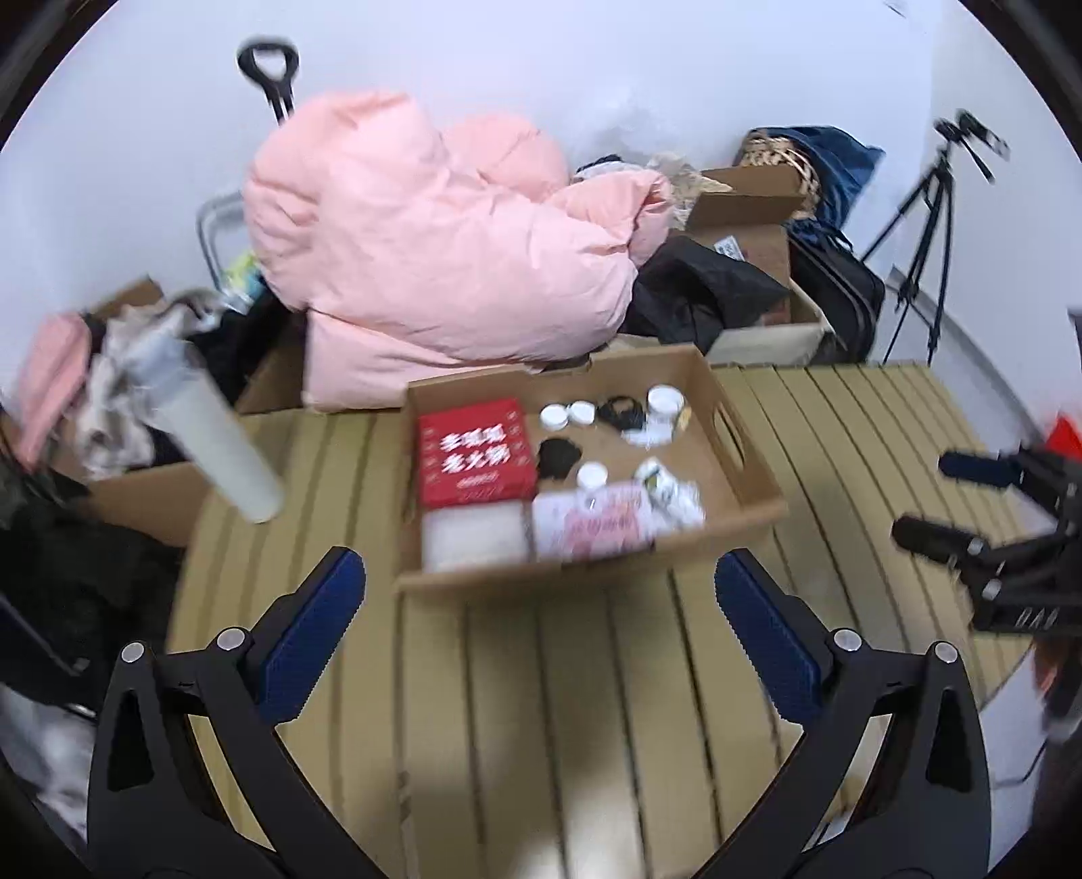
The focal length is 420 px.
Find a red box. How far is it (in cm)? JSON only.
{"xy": [474, 450], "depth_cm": 39.0}
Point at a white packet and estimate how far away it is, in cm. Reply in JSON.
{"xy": [474, 541], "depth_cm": 31.9}
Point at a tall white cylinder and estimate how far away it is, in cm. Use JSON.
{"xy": [224, 447], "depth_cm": 31.0}
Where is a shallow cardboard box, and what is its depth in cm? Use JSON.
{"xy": [744, 447], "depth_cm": 34.7}
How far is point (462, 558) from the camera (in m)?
0.308
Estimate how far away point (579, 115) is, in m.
0.651
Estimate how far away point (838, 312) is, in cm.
52.1
